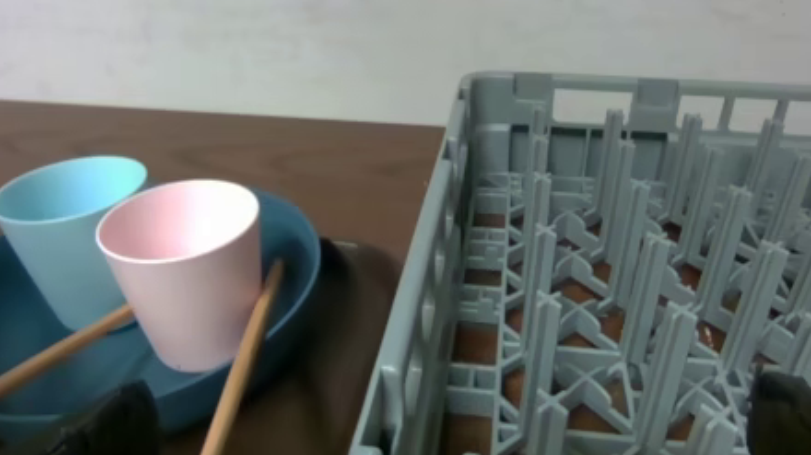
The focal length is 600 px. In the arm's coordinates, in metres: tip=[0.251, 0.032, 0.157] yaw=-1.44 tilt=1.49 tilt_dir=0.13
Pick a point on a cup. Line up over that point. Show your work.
Cup: pixel (181, 233)
Where the gripper would land: below the image
Offset right in the image ~ -0.145 m
Offset up in the image ~ 0.214 m
Image right, in the arm's axes = (cos(yaw), sin(yaw)) = (cos(-1.44), sin(-1.44)) = (0.130, -0.991)
Image up, in the arm's axes = (-sin(yaw), cos(yaw)) = (0.991, 0.130)
Move = offset right * image right + offset up * image up = -0.145 * (0.130, -0.991) + 0.214 * (0.991, 0.130) = (0.193, 0.172) m
Target = tip + move = (0.251, 0.032) + (0.193, 0.172) = (0.444, 0.204) m
Distance to move = sqrt(0.193**2 + 0.172**2) = 0.259 m
Lined up to begin with (within 0.02 m)? 0.259 >= 0.02, so no
